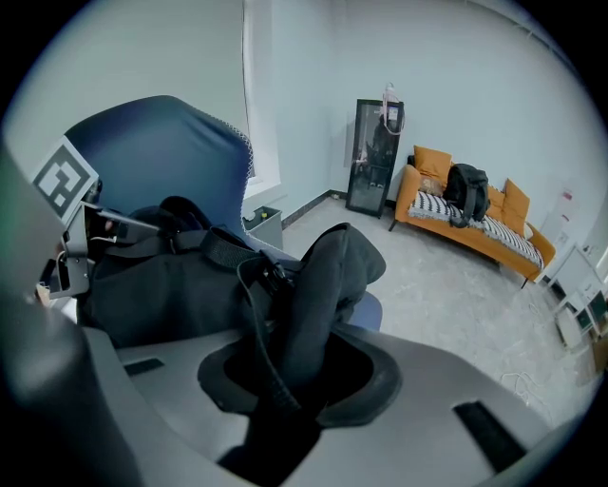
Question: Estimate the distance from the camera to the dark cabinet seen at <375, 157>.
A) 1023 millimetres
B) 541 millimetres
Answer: A

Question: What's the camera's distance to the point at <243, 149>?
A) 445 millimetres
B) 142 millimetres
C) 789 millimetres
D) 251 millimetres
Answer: D

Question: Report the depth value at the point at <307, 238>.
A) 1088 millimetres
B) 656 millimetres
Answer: A

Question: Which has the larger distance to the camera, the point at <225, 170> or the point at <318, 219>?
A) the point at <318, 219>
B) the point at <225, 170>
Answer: A

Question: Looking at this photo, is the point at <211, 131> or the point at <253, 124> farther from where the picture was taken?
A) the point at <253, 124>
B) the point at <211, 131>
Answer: A

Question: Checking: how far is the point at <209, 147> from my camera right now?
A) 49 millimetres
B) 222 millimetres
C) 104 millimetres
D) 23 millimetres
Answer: B

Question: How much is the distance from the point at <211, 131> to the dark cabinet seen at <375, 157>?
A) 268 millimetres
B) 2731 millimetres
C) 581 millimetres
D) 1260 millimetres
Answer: D

